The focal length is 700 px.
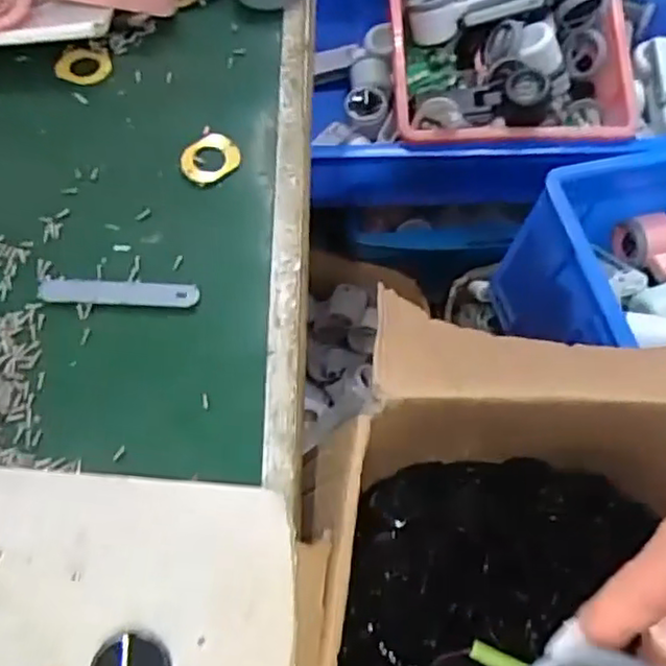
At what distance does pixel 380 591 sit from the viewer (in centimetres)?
59.1

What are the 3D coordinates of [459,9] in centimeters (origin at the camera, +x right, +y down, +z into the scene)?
(16.5, -41.9, 91.2)

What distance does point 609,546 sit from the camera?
1.877 feet

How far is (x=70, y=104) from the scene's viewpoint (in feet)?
1.64

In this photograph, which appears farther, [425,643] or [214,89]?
[425,643]

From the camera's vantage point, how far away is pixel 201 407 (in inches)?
15.91

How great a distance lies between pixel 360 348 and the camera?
1.08m

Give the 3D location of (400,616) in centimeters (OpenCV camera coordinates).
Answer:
(5.6, 23.5, 58.2)

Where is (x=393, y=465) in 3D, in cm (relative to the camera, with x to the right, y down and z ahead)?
(5.2, 11.5, 61.2)

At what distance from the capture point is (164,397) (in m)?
0.41

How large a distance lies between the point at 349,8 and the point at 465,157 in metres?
0.36

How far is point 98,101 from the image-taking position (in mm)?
498

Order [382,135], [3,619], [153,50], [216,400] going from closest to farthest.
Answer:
[3,619], [216,400], [153,50], [382,135]

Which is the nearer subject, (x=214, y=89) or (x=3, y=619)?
(x=3, y=619)

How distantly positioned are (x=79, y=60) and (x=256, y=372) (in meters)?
0.28

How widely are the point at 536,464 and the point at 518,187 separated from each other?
436 millimetres

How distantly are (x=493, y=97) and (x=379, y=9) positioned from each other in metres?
0.33

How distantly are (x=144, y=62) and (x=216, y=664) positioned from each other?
40.9cm

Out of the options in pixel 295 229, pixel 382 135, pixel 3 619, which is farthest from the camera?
pixel 382 135

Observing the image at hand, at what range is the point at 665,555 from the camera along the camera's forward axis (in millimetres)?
221

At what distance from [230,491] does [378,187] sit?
1.978 ft

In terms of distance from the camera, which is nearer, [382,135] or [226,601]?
[226,601]

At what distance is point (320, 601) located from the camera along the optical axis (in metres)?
0.37
